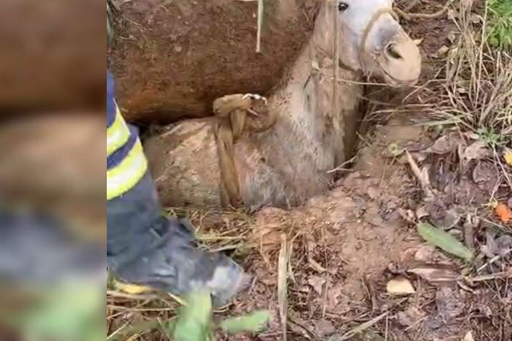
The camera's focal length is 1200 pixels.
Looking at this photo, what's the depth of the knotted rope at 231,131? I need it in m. 3.71m
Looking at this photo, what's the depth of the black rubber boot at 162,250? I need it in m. 2.77m
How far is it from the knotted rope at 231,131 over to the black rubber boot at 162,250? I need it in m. 0.97m
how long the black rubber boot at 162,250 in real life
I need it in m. 0.35m
